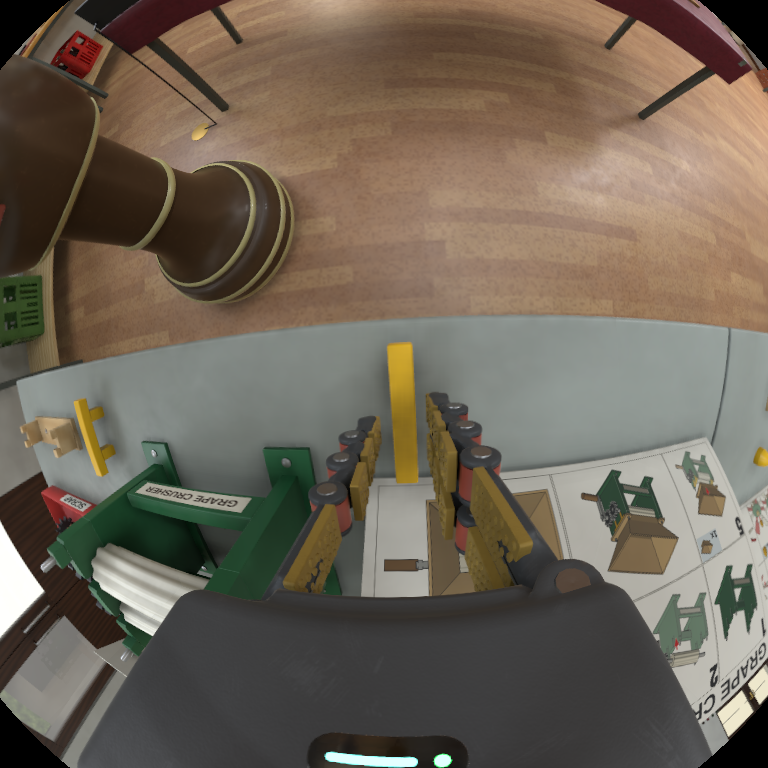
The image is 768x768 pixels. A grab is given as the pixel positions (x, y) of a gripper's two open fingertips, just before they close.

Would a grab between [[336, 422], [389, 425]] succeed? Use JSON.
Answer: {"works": false, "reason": "finger_hits_object"}

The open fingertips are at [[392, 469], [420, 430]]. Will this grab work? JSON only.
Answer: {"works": false, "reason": "finger_hits_object"}

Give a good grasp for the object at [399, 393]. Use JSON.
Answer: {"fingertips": [[379, 407], [429, 405]]}

